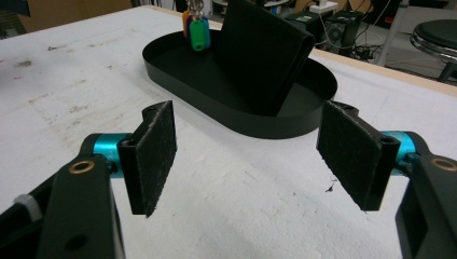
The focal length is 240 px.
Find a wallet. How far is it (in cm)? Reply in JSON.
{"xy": [264, 46], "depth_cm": 26.6}
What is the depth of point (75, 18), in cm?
167.7
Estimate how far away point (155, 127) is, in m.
0.09
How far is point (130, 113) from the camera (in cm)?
28.3
